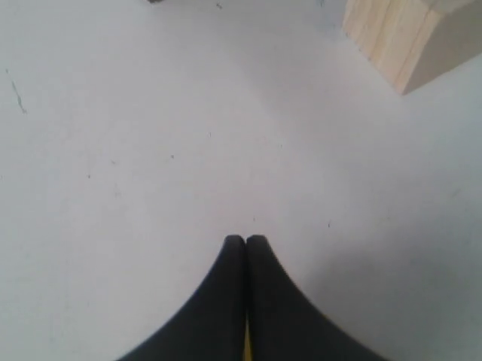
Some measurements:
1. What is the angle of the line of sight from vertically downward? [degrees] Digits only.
22
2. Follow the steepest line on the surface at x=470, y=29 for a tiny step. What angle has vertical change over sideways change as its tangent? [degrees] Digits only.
90
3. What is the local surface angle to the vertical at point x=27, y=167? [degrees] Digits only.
90
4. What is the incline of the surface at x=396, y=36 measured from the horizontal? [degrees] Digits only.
89
